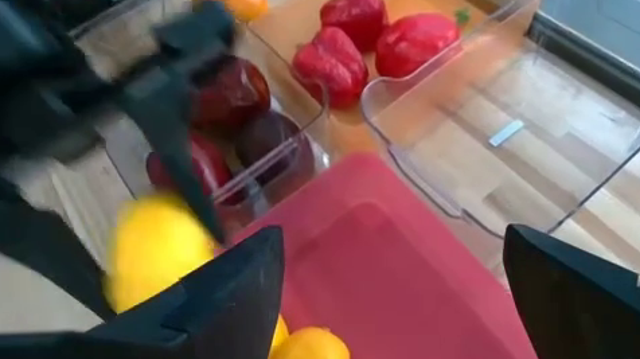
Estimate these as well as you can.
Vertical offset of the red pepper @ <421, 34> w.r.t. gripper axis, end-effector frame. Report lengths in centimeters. 3.1 up
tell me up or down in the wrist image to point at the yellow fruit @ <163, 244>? down
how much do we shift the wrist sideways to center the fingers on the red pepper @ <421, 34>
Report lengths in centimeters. 4.3 right
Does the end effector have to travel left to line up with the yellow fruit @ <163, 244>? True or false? true
